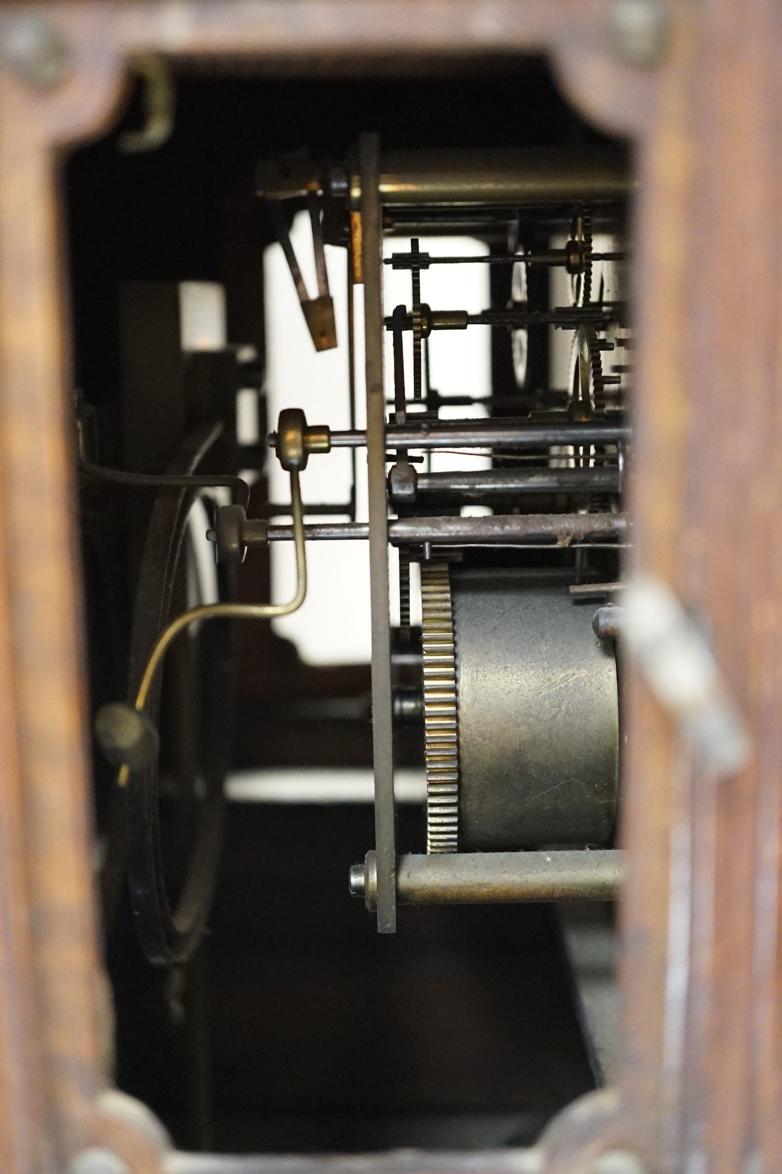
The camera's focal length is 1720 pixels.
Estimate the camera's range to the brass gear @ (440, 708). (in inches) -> approximately 14.5 inches
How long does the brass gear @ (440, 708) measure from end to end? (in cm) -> approximately 6.2 centimeters
